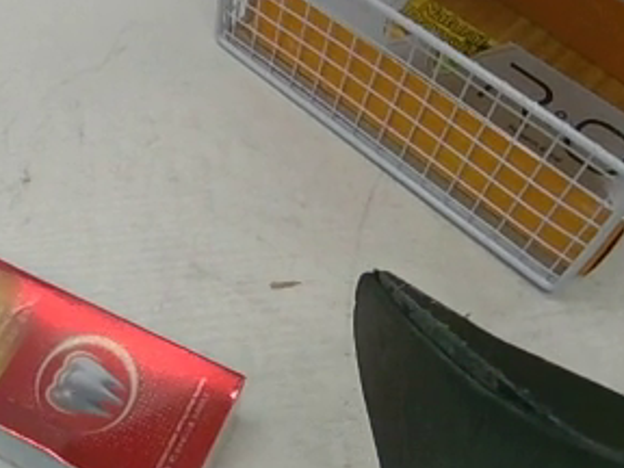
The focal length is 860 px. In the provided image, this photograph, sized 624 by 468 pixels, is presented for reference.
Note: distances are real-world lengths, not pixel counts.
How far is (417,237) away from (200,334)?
0.343 feet

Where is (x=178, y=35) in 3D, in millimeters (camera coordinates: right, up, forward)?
(-67, 100, 423)

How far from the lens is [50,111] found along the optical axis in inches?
15.24

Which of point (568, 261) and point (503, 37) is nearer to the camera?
point (568, 261)

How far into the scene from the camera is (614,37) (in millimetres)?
413

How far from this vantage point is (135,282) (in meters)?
0.349

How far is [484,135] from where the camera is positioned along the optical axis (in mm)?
349

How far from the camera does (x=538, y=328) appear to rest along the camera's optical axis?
367 millimetres

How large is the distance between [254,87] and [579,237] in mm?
161

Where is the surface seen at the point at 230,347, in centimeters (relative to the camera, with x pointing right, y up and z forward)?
(-3.3, -4.5, 34.2)

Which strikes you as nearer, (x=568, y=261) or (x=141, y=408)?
(x=141, y=408)

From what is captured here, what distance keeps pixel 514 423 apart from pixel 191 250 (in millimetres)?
278

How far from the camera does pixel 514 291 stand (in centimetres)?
37.5

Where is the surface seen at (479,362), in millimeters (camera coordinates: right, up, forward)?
(19, -15, 106)

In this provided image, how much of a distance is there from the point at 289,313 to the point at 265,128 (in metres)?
0.094

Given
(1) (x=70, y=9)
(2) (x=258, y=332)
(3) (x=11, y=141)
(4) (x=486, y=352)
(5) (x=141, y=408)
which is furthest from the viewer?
(1) (x=70, y=9)

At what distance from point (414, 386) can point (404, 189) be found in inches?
10.81

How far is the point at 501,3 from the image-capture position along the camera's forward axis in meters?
0.445

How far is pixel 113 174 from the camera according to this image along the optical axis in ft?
1.228

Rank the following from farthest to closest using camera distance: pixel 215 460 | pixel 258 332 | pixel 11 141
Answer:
pixel 11 141 > pixel 258 332 > pixel 215 460

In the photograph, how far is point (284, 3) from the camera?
1.242 ft

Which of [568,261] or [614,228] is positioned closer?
[614,228]

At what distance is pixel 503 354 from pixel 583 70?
346 millimetres
